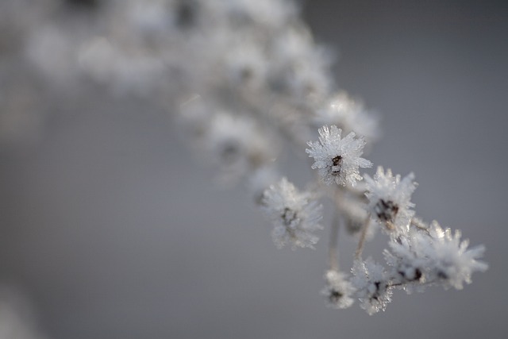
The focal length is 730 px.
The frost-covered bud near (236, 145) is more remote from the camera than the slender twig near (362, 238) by 2.8 centimeters.
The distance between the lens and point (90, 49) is 14.0 centimeters.
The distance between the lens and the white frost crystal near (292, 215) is 8.2 centimeters.
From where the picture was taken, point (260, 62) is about 11.0 centimeters away.
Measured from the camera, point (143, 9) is 12.8 centimeters away.
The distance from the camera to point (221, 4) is 11.9 centimeters.
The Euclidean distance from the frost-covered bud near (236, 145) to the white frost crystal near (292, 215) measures 2.8 centimeters.
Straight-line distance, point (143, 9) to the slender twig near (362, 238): 6.7 centimeters.
